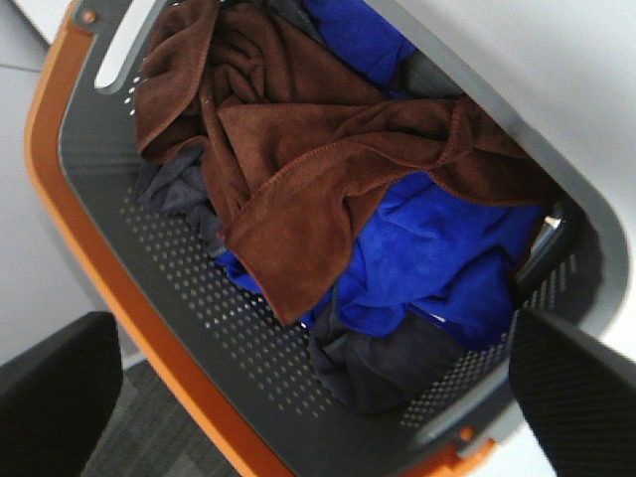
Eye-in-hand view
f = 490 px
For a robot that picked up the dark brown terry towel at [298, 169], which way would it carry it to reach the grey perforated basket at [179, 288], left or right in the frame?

left

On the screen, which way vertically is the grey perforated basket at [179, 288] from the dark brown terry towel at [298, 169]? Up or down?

down

